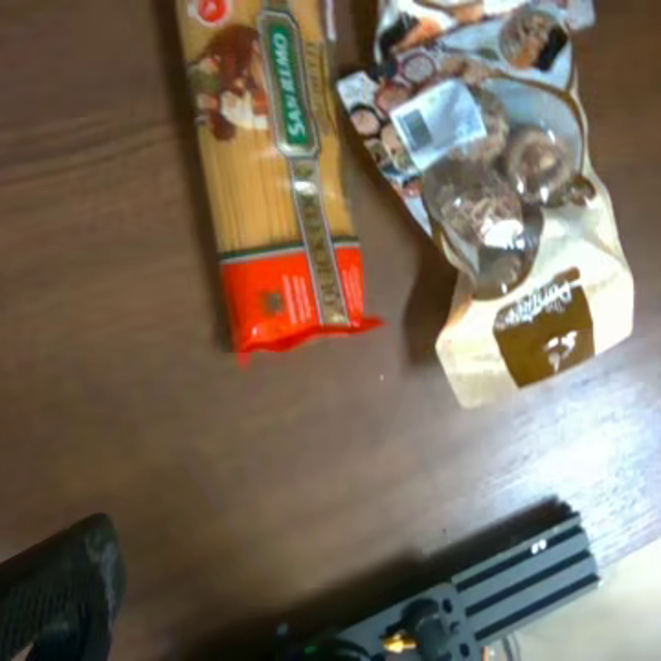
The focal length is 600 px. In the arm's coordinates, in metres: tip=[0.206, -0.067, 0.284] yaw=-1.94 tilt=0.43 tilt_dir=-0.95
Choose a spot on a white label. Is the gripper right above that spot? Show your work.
White label: at (436, 120)
Spot straight below the gripper: (305, 351)
Gap right in the image ≈ 0.077 m
Gap up in the image ≈ 0.144 m
Image right, in the arm's axes = (cos(yaw), sin(yaw)) = (cos(-1.94), sin(-1.94)) = (-0.361, -0.933)
Image up, in the arm's axes = (-sin(yaw), cos(yaw)) = (0.933, -0.361)
Move = gap right * image right + gap up * image up = 0.077 * (-0.361, -0.933) + 0.144 * (0.933, -0.361) = (0.107, -0.124) m
New position = tip + move = (0.206, -0.067) + (0.107, -0.124) = (0.313, -0.191) m
Distance to move = sqrt(0.107^2 + (-0.124)^2) = 0.164 m
Lined up (within 0.02 m)? 0.164 >= 0.02, so no
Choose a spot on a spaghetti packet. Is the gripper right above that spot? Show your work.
Spaghetti packet: at (252, 39)
Spot straight below the gripper: (305, 351)
Gap right in the image ≈ -0.030 m
Gap up in the image ≈ 0.175 m
Image right, in the arm's axes = (cos(yaw), sin(yaw)) = (cos(-1.94), sin(-1.94)) = (-0.361, -0.933)
Image up, in the arm's axes = (-sin(yaw), cos(yaw)) = (0.933, -0.361)
Move = gap right * image right + gap up * image up = -0.030 * (-0.361, -0.933) + 0.175 * (0.933, -0.361) = (0.174, -0.035) m
New position = tip + move = (0.206, -0.067) + (0.174, -0.035) = (0.380, -0.102) m
Distance to move = sqrt(0.174^2 + (-0.035)^2) = 0.177 m
Lined up (within 0.02 m)? 0.177 >= 0.02, so no
